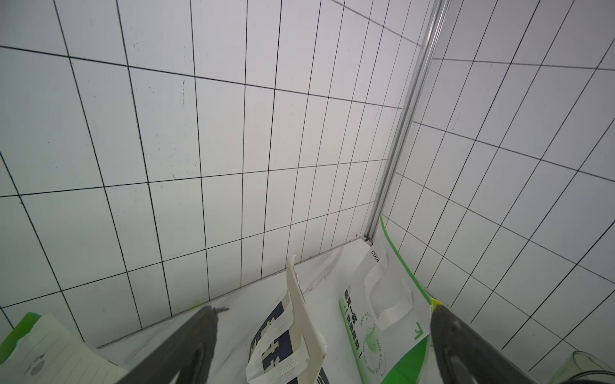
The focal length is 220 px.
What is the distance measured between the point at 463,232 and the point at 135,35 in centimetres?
79.3

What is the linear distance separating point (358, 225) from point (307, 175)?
0.353 metres

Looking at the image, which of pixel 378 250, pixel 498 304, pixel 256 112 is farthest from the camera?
pixel 498 304

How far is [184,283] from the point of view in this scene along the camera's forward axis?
468 millimetres

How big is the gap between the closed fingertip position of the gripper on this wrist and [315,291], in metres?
0.529

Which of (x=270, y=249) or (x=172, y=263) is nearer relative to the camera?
(x=172, y=263)

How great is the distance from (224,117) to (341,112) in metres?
0.279

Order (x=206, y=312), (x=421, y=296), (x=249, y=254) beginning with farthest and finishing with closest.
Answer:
(x=249, y=254)
(x=421, y=296)
(x=206, y=312)

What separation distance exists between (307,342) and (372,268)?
0.252m

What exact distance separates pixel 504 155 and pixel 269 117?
0.559m

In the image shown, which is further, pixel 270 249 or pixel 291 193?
pixel 270 249

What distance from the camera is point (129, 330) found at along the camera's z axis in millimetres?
433

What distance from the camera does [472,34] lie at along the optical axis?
1.759ft

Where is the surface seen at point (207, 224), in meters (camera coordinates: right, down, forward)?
(-0.228, 0.061, 0.443)

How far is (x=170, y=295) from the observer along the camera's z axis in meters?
0.457

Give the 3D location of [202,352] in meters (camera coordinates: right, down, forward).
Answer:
(-0.046, 0.059, 0.085)

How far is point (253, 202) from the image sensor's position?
1.608 ft

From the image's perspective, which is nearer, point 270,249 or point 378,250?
point 378,250

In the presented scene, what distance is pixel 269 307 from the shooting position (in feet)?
1.704

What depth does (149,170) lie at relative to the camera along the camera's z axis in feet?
1.122

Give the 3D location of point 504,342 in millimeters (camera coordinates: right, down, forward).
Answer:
(505, 382, 586)

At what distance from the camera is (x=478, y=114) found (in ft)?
1.812

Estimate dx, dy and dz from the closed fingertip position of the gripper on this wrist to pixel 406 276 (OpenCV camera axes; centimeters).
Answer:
(14.4, 7.8, 25.9)

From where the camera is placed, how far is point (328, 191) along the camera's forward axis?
2.083 ft

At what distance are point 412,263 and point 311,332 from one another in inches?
24.86

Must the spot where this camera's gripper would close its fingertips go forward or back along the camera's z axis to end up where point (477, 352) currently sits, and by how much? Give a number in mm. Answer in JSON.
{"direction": "back", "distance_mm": 27}

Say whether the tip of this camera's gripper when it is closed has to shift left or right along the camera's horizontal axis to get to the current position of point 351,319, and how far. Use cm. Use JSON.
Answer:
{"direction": "right", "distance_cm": 7.6}
